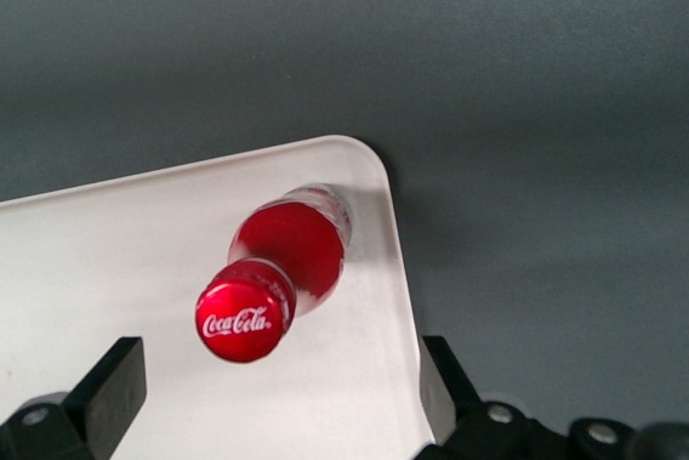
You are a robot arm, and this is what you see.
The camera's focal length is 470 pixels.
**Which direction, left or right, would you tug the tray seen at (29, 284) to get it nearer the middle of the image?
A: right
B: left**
A

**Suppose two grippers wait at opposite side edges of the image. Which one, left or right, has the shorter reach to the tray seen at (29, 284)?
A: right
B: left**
B

